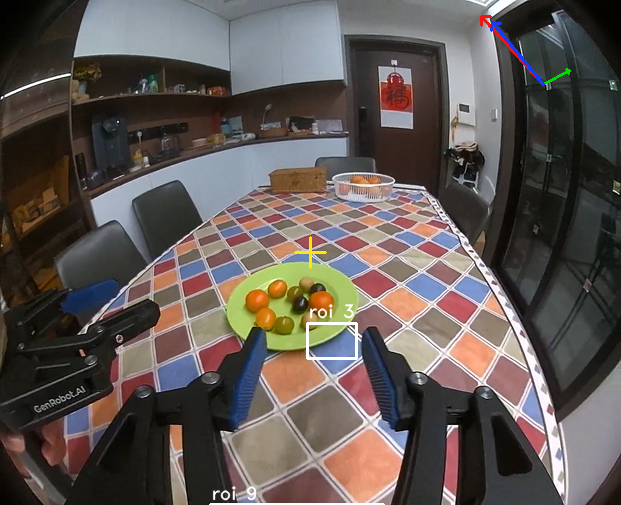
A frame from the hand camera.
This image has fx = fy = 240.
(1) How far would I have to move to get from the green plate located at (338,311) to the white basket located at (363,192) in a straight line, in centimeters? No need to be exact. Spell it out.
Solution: sixty-four centimetres
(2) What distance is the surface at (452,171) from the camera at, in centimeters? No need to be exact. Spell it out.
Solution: one hundred eighty-six centimetres
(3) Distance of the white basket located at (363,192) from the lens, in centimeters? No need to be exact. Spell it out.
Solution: eighty-seven centimetres
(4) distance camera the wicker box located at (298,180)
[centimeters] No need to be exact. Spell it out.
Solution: one hundred one centimetres
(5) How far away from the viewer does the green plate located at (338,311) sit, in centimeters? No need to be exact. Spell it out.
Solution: thirty-seven centimetres
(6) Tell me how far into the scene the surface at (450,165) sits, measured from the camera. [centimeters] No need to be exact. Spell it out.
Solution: one hundred eighty-seven centimetres
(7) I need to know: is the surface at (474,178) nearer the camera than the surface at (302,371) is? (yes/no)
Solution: no
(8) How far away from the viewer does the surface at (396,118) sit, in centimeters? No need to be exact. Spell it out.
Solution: one hundred ninety-three centimetres
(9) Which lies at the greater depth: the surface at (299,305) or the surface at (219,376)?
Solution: the surface at (299,305)
